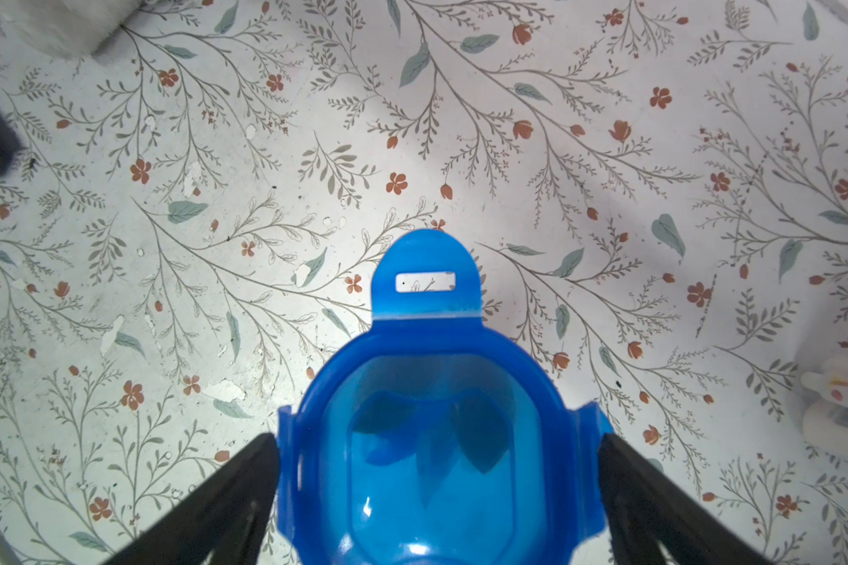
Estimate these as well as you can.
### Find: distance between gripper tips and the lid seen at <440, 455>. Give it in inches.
0.2 in

